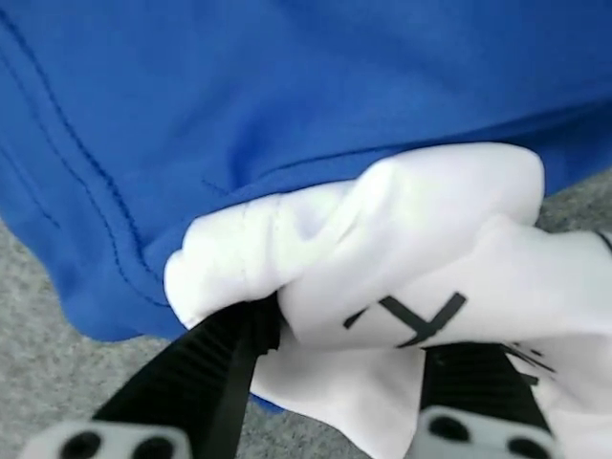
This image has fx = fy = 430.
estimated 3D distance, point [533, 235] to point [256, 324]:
6.6 centimetres.
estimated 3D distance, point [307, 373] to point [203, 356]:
3.0 centimetres.
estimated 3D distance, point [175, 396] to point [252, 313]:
2.9 centimetres.
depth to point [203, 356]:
9.8 centimetres.
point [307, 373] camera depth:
11.3 centimetres.
